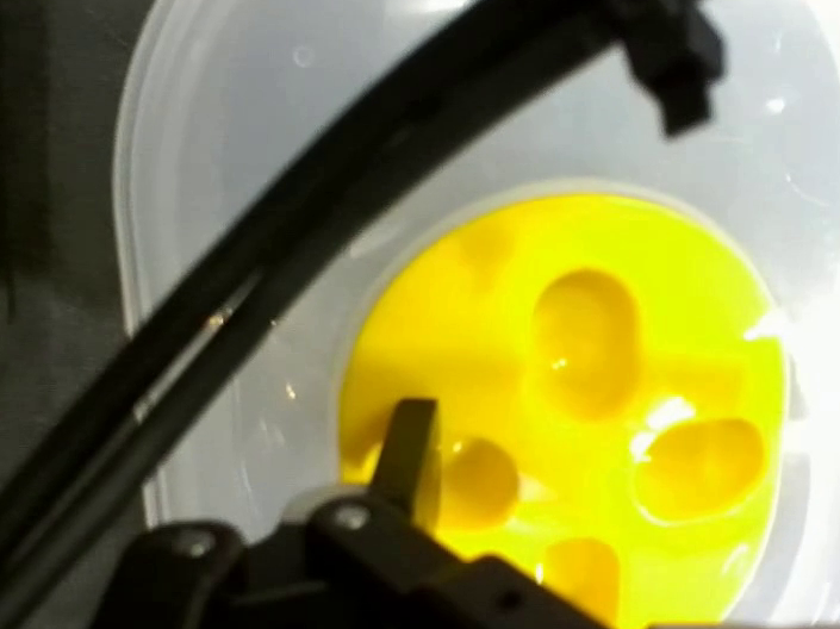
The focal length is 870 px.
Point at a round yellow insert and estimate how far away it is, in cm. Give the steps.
Position in the image: (574, 452)
Edge pixels: (382, 293), (774, 480)
Size in the image = sqrt((774 - 382)^2 + (480 - 293)^2) = 434 px
Actual size ≈ 8.8 cm
Depth = focal length * actual size / size in the image = 870 * 8.8 / 434 = 17.6 cm
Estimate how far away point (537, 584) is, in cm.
9.4
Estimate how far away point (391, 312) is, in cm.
16.6
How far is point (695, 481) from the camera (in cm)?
17.7
